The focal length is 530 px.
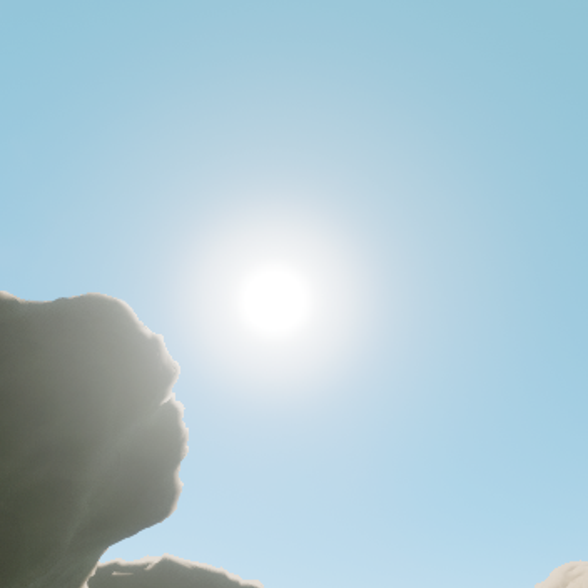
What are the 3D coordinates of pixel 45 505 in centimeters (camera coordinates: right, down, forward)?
(-811, 695, 1577)

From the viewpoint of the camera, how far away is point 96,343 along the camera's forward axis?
20031mm

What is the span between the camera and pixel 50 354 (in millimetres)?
18438

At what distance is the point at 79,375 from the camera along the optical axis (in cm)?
1785

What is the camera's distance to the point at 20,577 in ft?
50.9

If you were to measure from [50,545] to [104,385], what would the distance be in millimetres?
5752

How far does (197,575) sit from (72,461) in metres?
37.1

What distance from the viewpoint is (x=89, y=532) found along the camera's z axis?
21570 millimetres

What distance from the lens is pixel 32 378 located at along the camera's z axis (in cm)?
1691

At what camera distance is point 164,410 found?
98.1 feet

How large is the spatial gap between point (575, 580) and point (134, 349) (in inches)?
1235

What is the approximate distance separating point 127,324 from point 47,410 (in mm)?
8321

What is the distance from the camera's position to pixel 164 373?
84.8 feet

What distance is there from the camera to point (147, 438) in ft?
88.9

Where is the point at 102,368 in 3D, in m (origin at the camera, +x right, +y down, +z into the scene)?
(-7.19, 2.84, 18.86)

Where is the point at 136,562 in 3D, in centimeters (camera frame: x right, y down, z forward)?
(-1542, 2630, 4787)
